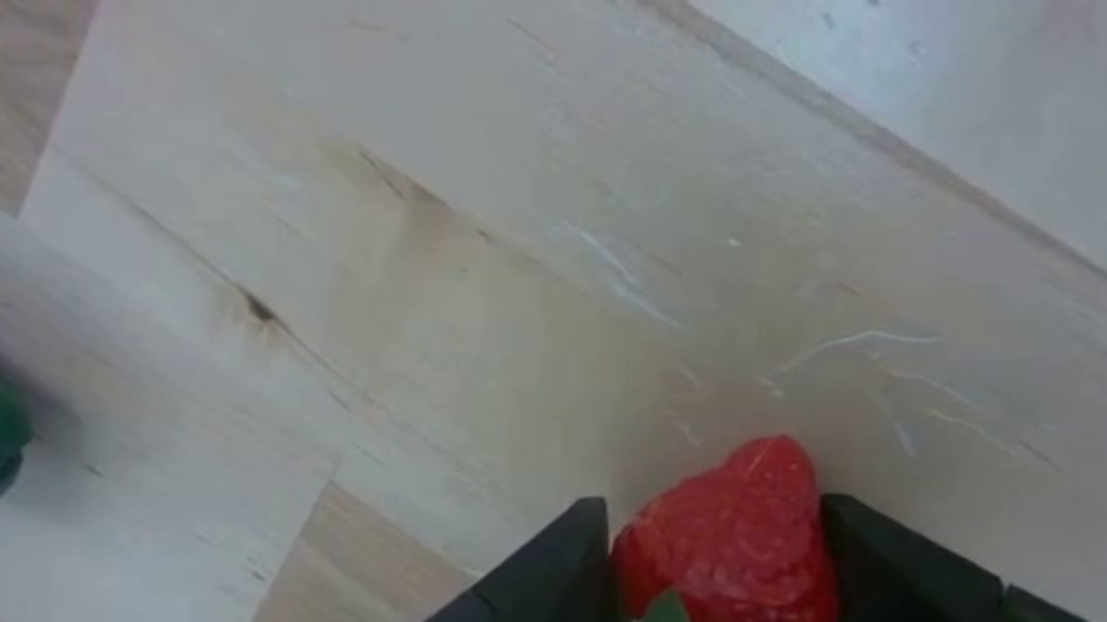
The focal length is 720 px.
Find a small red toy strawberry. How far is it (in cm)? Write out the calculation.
Pixel: (723, 570)
Edge pixels: (620, 613), (837, 613)
Apparent span = 837 - 620 = 217 px
Physical span ~ 2.8 cm
Depth = focal length * physical span / apparent span = 720 * 2.8 / 217 = 9.3 cm
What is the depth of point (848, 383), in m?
0.106
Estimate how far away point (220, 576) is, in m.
0.132
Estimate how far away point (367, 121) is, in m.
0.113
